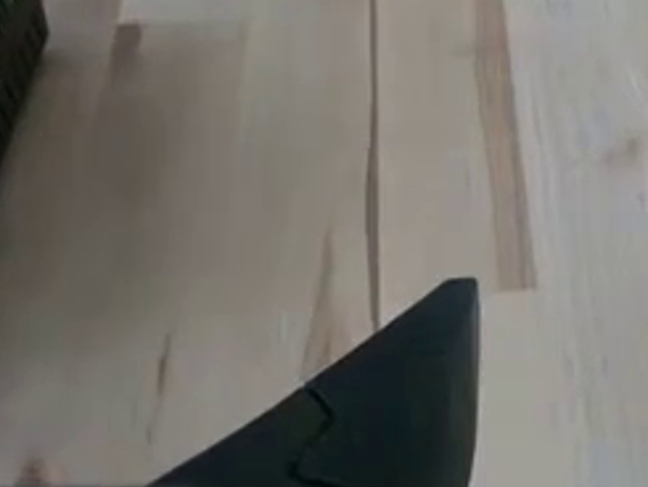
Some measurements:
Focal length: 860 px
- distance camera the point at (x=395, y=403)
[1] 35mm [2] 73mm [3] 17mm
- 2
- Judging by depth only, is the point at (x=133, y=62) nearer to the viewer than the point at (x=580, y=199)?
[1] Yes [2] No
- 2
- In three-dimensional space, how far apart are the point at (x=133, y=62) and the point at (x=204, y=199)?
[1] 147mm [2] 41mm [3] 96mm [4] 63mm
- 4
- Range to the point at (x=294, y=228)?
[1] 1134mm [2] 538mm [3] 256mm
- 3
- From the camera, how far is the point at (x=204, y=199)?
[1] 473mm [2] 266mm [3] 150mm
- 2
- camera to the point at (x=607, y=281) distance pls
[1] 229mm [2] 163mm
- 1
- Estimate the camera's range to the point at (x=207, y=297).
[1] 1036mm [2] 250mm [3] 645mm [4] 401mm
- 2
